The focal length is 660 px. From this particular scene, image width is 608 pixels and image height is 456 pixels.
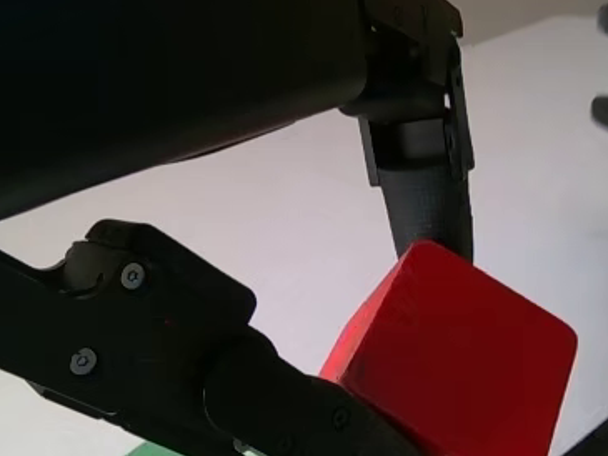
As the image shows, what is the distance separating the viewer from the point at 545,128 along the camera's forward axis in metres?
0.44

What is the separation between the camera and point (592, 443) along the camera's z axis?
24.2 centimetres

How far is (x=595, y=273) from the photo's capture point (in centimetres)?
31.8

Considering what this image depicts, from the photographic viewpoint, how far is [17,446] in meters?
0.29

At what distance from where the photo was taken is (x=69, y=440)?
29.1cm

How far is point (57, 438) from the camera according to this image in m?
0.29

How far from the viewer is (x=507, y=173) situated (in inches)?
15.86
